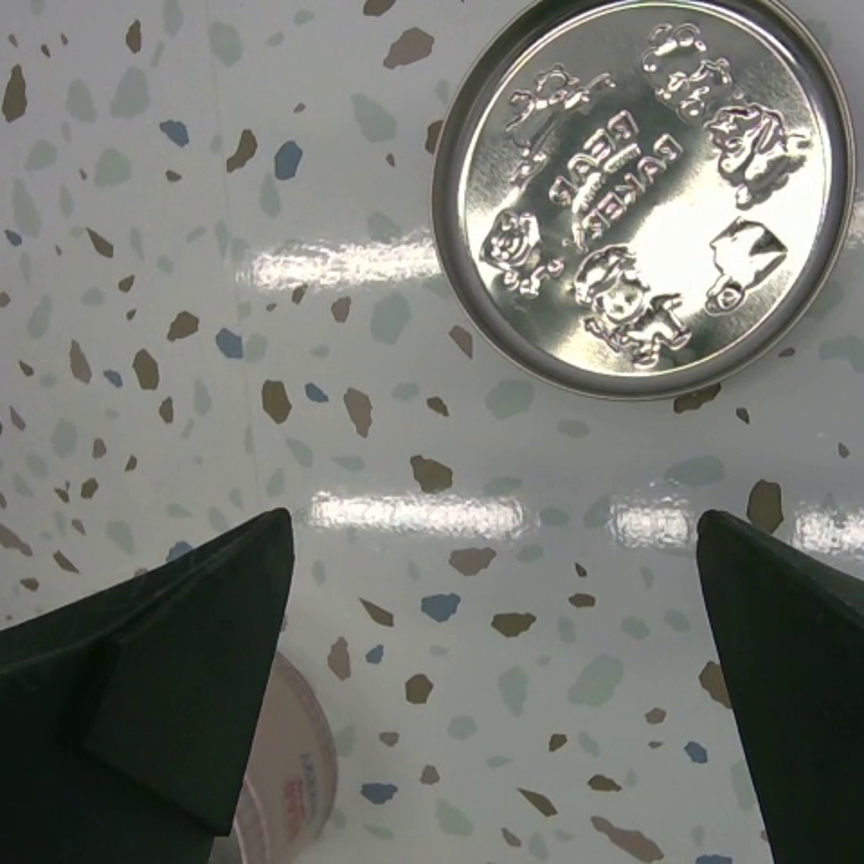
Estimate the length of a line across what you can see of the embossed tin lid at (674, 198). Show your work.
Real size ≈ 14.0 cm
Endpoints: (432, 198), (852, 198)
Size in the image = 852 − 432 = 420 px
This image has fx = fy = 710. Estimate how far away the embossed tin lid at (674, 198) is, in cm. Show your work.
Distance = focal length × real size ÷ size in the image = 710 × 14.0 ÷ 420 = 23.7 cm
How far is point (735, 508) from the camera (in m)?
0.25
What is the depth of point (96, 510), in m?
0.35
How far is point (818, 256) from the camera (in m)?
0.22
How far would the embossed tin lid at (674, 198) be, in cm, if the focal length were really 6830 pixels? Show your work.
Distance = focal length × real size ÷ size in the image = 6830 × 14.0 ÷ 420 = 227.7 cm
